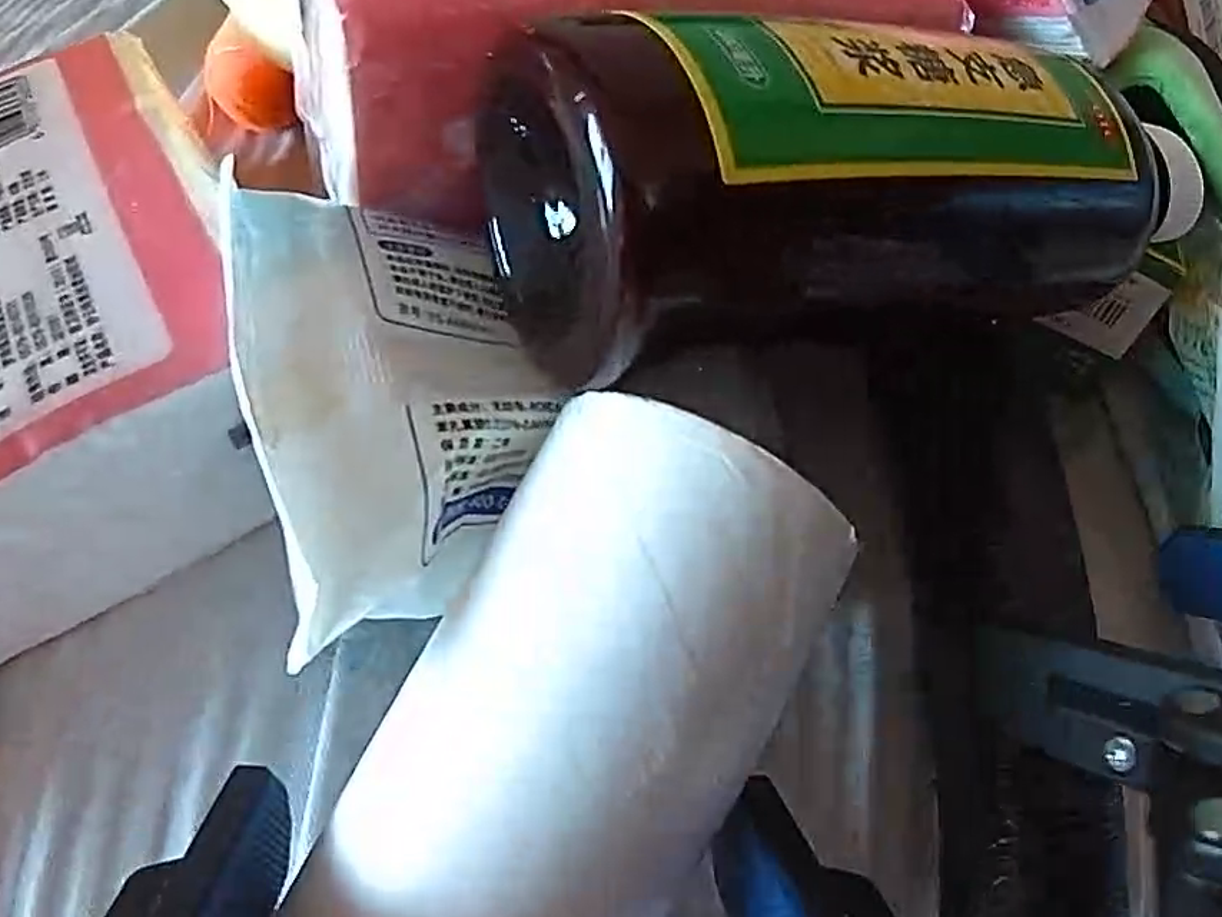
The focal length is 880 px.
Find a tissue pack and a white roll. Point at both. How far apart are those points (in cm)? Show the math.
Tissue pack: at (37, 444), depth ≈ 10.7 cm
White roll: at (578, 728), depth ≈ 9.2 cm
Difference in the image plane ≈ 7.8 cm
Depth difference = 10.7 - 9.2 = 1.5 cm
Straight-line distance = √(difference in the image plane² + depth difference²) = √(7.8² + 1.5²) = 7.9 cm
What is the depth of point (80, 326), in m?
0.11
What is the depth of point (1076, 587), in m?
0.14
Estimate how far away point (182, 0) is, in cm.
22.4
